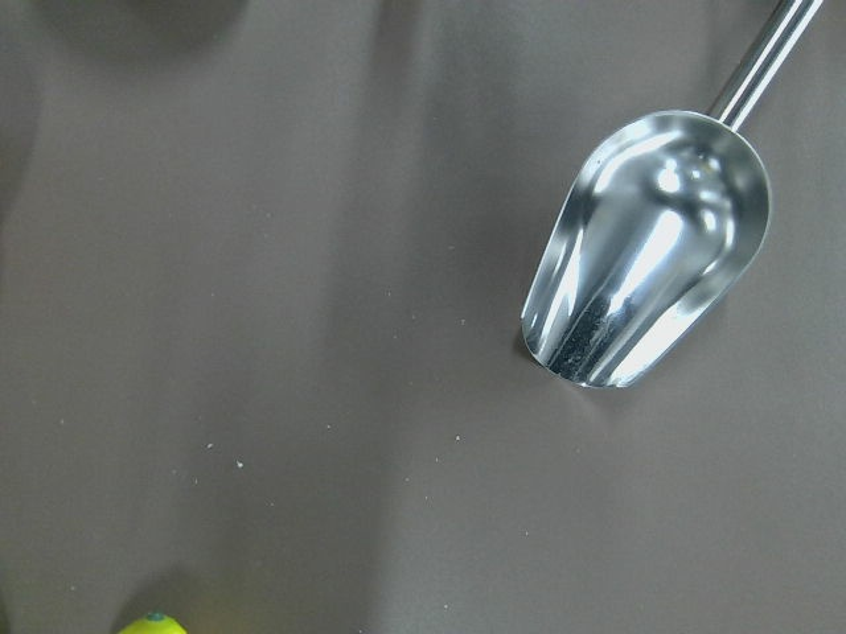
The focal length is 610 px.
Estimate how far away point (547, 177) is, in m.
0.346
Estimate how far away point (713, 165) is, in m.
0.311
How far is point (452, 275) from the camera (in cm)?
33.9
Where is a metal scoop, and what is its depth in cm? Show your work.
Location: (647, 251)
Edges: (624, 127), (756, 255)
Apparent size = sqrt((756 - 624)^2 + (255 - 127)^2) = 184 px
Actual size: about 9.1 cm
Distance = focal length * actual size / apparent size = 610 * 9.1 / 184 = 30.2 cm
